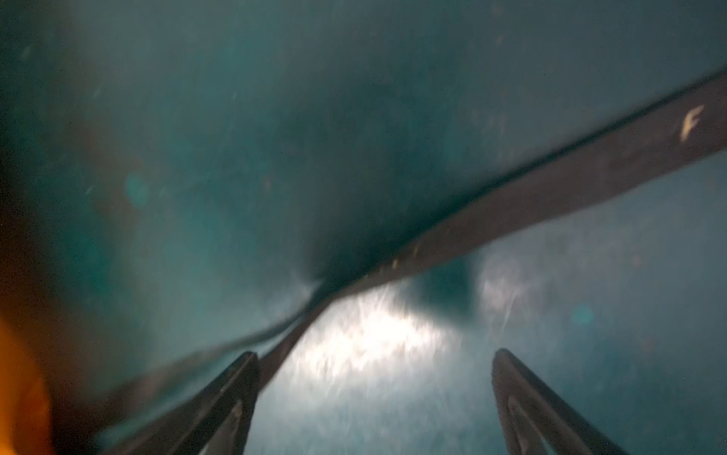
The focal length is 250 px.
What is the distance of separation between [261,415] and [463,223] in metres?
0.142

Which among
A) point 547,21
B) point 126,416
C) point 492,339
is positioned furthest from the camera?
point 126,416

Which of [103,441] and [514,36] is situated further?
[103,441]

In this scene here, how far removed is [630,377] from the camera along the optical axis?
0.368ft

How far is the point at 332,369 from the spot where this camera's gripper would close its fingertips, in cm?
4.2

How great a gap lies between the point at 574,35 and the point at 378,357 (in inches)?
5.81

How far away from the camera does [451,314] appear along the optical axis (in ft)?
0.382

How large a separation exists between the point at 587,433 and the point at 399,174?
0.296ft

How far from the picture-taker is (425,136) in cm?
10.5

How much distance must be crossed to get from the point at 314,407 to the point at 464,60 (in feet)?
0.547

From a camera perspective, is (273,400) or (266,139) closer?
(266,139)

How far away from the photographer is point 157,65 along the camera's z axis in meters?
0.112

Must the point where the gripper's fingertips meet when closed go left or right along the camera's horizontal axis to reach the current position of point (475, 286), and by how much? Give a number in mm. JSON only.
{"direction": "right", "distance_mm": 48}

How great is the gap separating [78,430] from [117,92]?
188 mm

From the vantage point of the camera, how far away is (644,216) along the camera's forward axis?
101 mm

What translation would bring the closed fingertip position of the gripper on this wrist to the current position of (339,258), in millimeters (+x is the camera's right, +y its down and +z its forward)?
(-13, -35, 23)

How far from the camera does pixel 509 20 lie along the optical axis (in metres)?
0.095

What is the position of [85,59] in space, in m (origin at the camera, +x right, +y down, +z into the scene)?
(-0.128, -0.068, 0.115)

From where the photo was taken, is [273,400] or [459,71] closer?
[459,71]

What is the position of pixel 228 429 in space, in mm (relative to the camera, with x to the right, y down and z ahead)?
(-44, 61, 80)

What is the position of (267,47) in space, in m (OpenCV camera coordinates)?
(-0.042, -0.068, 0.105)

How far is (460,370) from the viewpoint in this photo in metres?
0.121

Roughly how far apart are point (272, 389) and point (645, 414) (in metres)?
0.177

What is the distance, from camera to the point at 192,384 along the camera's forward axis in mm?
139

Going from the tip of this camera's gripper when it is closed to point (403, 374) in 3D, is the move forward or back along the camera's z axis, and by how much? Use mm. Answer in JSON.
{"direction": "forward", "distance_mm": 30}

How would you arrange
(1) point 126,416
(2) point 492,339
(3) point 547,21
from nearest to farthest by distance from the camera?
(3) point 547,21 < (2) point 492,339 < (1) point 126,416

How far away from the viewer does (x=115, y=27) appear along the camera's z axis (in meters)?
0.111
